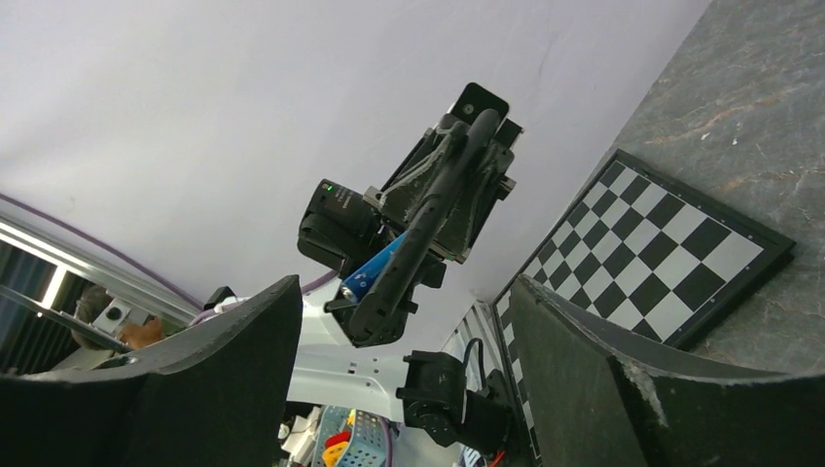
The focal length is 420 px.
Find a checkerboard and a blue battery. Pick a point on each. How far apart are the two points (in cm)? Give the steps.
Checkerboard: pixel (651, 255), depth: about 43.1 cm
Blue battery: pixel (356, 284), depth: about 16.3 cm
Offset in the image plane: about 26.9 cm
Depth offset = 43.1 - 16.3 = 26.8 cm
Straight-line distance = sqrt(offset in the image plane^2 + depth offset^2) = sqrt(26.9^2 + 26.8^2) = 38.0 cm
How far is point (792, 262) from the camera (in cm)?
32.2
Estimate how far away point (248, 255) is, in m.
0.772
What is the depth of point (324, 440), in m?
0.981
